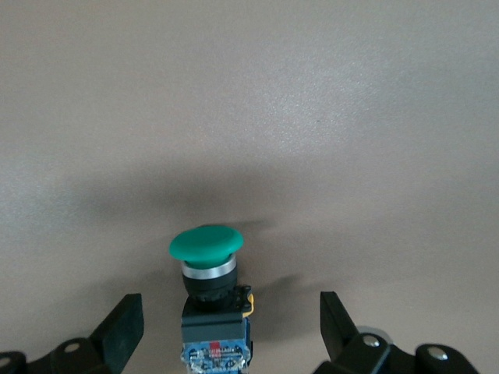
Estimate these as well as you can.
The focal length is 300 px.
(1) The button near [207, 244] — left of the gripper or not?
Solution: yes
(2) distance from camera to the button near [207, 244]?
Solution: approx. 159 mm
